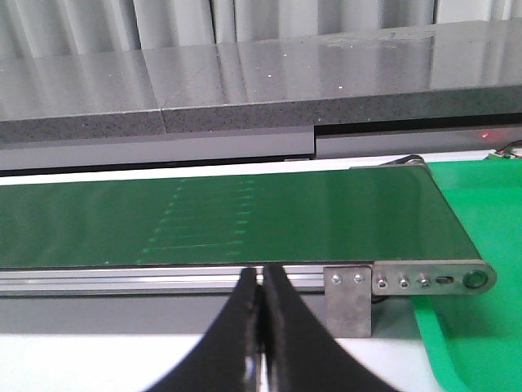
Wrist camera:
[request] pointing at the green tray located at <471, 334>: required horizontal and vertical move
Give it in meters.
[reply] 0.158m right / 0.139m down.
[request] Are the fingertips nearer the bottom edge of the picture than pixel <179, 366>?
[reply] No.
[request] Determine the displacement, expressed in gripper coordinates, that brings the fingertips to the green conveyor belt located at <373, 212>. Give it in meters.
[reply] 0.097m right / 0.070m down / 0.214m forward.
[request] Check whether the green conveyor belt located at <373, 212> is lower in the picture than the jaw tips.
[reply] No.
